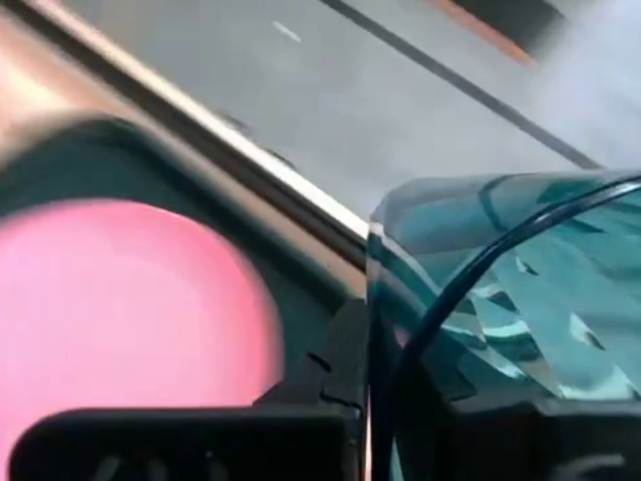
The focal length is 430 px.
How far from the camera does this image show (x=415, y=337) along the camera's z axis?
3.15 inches

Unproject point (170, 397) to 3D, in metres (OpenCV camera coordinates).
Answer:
(-0.109, 0.114, 0.318)

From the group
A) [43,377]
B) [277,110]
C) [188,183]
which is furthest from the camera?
[277,110]

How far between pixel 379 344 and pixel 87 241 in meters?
0.326

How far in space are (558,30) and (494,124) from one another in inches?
29.59

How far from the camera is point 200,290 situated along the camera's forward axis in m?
0.345

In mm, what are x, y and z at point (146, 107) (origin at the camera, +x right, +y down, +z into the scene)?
(-166, -127, 417)

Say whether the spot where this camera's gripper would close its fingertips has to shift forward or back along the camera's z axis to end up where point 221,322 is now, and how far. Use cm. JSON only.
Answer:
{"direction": "forward", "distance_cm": 22.8}

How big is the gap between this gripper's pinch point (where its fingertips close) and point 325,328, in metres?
0.256

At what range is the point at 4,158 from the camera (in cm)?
35.9

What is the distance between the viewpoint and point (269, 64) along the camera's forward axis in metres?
1.780

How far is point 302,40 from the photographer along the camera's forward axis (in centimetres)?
187.0

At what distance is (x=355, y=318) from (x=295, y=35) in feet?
6.574

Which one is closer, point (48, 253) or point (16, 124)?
point (48, 253)

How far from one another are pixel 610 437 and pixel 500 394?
0.027 meters

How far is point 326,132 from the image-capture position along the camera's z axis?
168.8 cm

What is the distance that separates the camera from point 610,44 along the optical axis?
81.64 inches

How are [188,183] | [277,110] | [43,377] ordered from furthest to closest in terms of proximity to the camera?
1. [277,110]
2. [188,183]
3. [43,377]

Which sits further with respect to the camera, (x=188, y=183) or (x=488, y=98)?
(x=488, y=98)

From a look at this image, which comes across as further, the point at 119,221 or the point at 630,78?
the point at 630,78

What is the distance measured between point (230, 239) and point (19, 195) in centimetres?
17.8

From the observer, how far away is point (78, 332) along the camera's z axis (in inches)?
12.94

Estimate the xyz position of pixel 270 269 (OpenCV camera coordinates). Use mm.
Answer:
(-43, 25, 374)

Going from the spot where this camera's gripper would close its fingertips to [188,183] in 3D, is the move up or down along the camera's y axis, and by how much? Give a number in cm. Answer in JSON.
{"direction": "up", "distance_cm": 6.9}

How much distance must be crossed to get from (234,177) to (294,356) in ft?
0.552

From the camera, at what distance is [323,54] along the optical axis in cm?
185.7

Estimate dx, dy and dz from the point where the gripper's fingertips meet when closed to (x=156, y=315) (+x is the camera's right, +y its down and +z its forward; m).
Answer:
(-0.142, 0.040, 0.232)
